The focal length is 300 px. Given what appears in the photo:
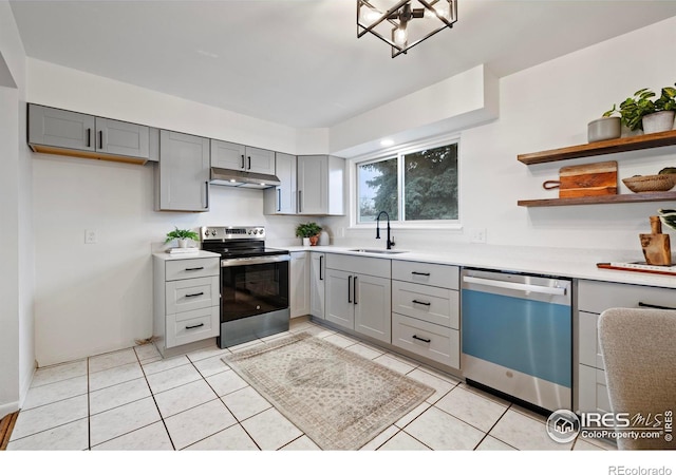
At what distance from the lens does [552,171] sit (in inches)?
90.2

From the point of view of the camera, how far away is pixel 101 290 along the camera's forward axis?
2.77 m

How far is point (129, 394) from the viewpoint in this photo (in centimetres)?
207

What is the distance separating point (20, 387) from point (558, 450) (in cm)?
316

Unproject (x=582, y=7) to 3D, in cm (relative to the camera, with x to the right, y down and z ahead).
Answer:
(143, -134, 176)

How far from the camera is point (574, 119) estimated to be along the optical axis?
2.19 metres

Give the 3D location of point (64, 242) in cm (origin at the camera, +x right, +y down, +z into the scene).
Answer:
(-233, 4, 258)

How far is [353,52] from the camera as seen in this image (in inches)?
86.4

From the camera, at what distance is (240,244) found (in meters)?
3.56

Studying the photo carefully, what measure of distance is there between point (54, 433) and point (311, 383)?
1469 millimetres

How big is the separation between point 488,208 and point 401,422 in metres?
1.86

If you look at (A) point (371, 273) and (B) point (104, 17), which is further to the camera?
(A) point (371, 273)

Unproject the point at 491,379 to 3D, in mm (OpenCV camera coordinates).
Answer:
(1045, 966, 2057)

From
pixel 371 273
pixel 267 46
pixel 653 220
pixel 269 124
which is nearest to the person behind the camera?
pixel 653 220

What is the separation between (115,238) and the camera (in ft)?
9.21

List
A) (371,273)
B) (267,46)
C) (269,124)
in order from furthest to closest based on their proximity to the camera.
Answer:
(269,124), (371,273), (267,46)

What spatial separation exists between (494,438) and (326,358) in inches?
53.2

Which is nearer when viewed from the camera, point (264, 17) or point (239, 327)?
point (264, 17)

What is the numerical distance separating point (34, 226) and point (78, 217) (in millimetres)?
285

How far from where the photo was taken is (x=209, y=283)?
2799 millimetres

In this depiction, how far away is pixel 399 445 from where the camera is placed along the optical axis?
1595 millimetres

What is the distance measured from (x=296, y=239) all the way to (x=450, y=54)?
8.86ft
